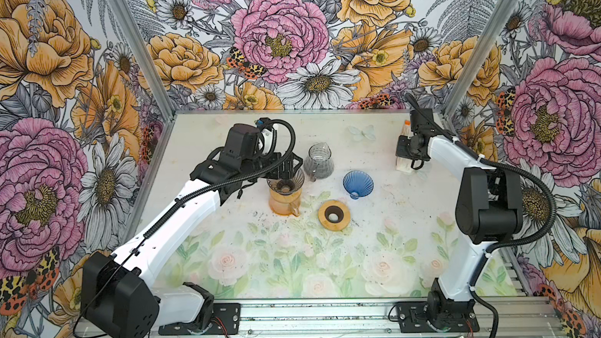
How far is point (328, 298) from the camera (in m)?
0.81
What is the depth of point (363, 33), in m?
1.01
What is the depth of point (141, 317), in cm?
42.4
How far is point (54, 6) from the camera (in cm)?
68.2
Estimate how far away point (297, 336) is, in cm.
73.6
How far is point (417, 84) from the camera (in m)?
1.18
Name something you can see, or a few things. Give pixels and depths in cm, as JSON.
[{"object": "orange glass carafe", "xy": [280, 204], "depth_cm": 89.4}, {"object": "right wooden dripper ring", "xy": [334, 227], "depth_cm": 89.2}, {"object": "blue glass dripper", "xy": [357, 184], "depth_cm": 97.5}, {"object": "grey glass pitcher", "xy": [322, 166], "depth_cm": 98.9}]
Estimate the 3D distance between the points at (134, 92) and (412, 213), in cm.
102.9
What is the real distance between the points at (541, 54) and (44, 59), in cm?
125.1
